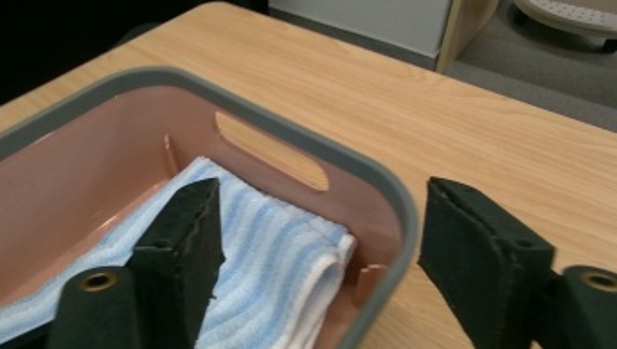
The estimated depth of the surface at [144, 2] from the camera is 1243 millimeters.
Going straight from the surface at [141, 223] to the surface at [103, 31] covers 1221 millimeters.
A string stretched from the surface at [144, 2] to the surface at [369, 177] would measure 1331 millimeters.
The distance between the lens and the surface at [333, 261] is 180 millimeters.
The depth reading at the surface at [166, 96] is 232 millimeters.
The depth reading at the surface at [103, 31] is 1206 millimeters.
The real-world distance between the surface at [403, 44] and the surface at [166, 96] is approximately 1292 millimeters.
